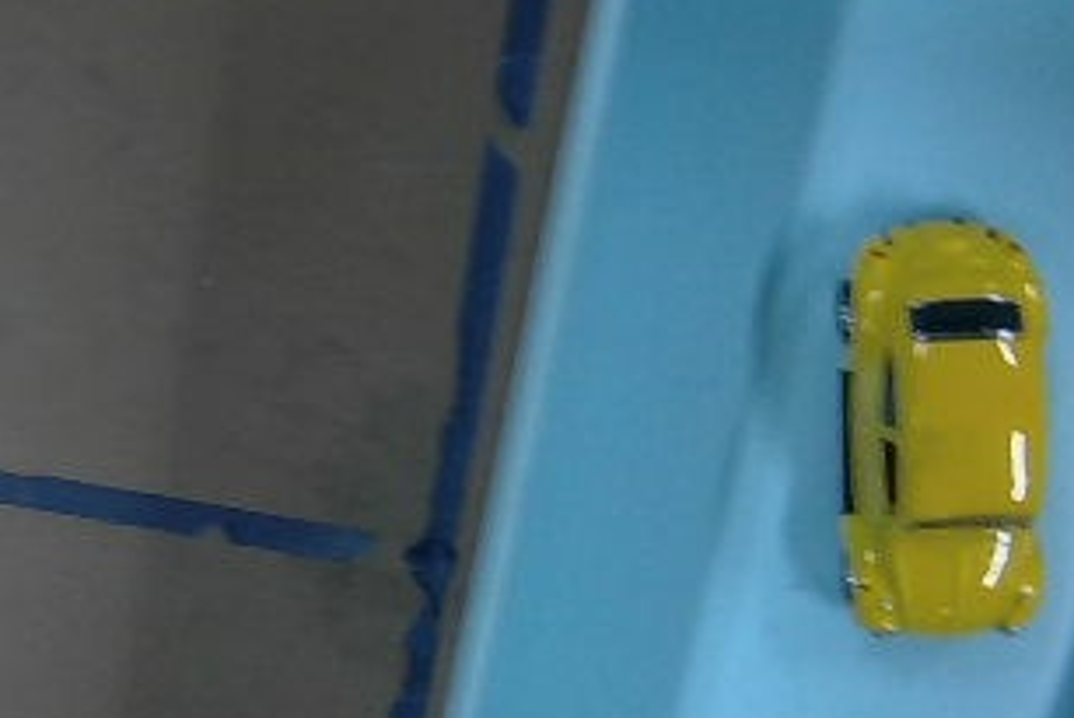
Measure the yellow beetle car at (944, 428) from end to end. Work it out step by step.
Actual size ≈ 10.1 cm
Endpoints: (944, 222), (944, 632)
Size in the image = 632 - 222 = 410 px
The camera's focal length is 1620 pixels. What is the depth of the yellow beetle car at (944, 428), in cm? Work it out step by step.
Depth = focal length × actual size / size in the image = 1620 × 10.1 / 410 = 39.9 cm
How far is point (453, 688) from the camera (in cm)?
44.3
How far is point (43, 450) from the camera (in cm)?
43.9
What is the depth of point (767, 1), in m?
0.401
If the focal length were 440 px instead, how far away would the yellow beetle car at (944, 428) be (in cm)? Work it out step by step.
Depth = focal length × actual size / size in the image = 440 × 10.1 / 410 = 10.8 cm
